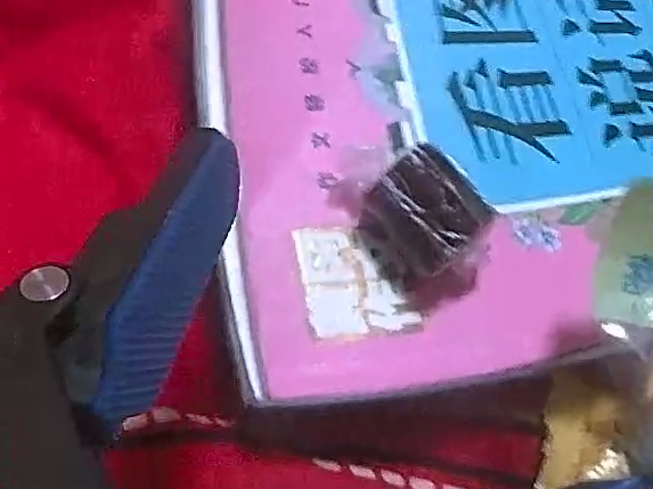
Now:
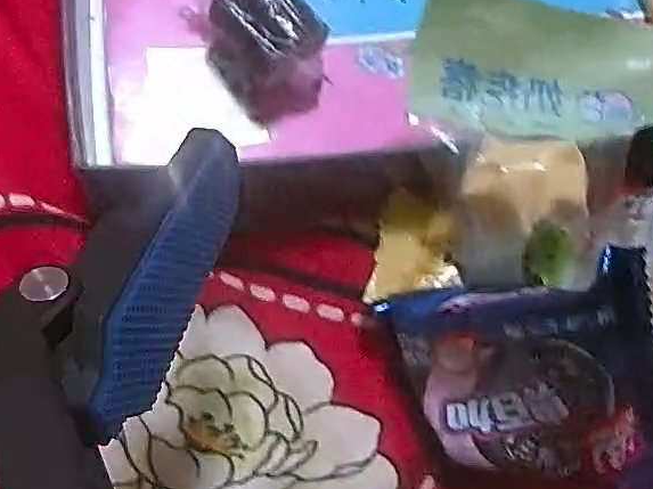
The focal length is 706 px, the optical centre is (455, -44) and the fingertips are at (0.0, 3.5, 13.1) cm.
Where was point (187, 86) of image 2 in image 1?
[337, 274]
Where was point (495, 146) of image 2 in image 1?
out of view
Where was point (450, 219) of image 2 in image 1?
[617, 407]
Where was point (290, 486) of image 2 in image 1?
out of view
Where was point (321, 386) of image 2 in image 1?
out of view
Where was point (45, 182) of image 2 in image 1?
[186, 389]
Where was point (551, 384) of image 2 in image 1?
out of view
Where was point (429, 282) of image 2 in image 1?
[595, 471]
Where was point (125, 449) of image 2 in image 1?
out of view
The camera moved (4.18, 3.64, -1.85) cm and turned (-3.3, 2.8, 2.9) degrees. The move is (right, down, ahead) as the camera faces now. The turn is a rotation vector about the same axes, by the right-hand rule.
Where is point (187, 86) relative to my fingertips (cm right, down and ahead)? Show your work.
In image 1: (337, 274)
Lens distortion: too large to triangulate
Depth: about 19.2 cm
Right of the camera: about -7.8 cm
Down from the camera: about 3.8 cm
From the fingertips = (right, down, depth) - fingertips = (-7.8, 3.8, 19.2) - (0.0, 3.5, 13.1) = (-7.8, 0.3, 6.1) cm
Is that point where the fingertips would close? no
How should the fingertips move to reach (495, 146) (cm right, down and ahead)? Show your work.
In image 1: out of view, so can't triangulate
Depth: about 17.4 cm
Right of the camera = (x - centre x) * depth / focal length = (495 - 455) * 17.4 / 706 = 1.0 cm
Down from the camera = (y - centre y) * depth / focal length = (146 - (-44)) * 17.4 / 706 = 4.7 cm
From the fingertips = (right, down, depth) - fingertips = (1.0, 4.7, 17.4) - (0.0, 3.5, 13.1) = (1.0, 1.2, 4.3) cm
Is that point where the fingertips would close? no
